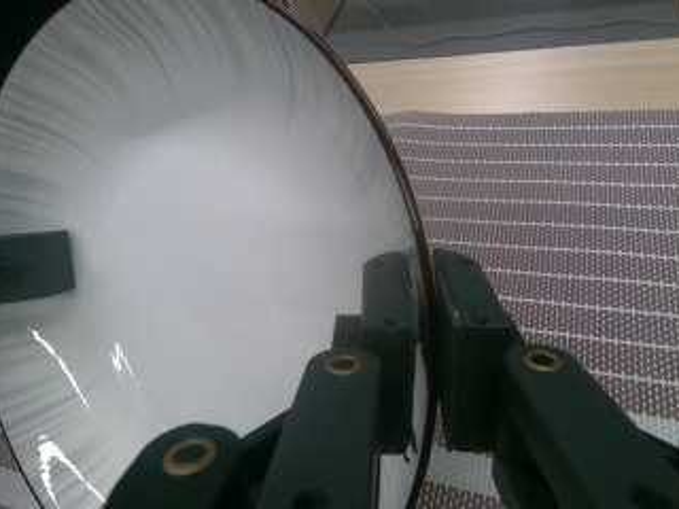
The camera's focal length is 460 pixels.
> what depth is point (474,399) at
About 7.4 cm.
> How far off is point (251,416) from whoever took this picture?
About 16.2 cm.
> Of the two, the plate at (192,244) and point (453,410), which is closest to the camera?
Point (453,410).
